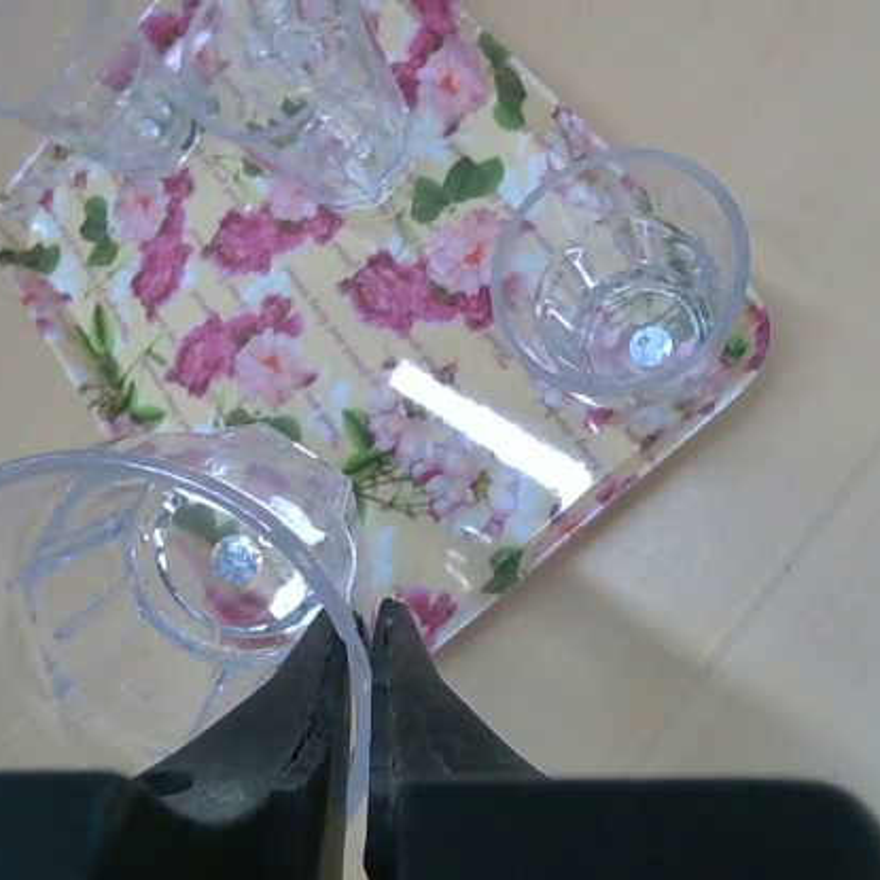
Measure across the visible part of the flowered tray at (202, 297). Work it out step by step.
True span ≈ 16.6 cm
Edges: (236, 423), (559, 104)
Apparent span = √((559 − 236)² + (423 − 104)²) = 454 px
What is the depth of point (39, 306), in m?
0.38
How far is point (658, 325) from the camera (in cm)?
26.6
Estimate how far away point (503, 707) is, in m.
0.29
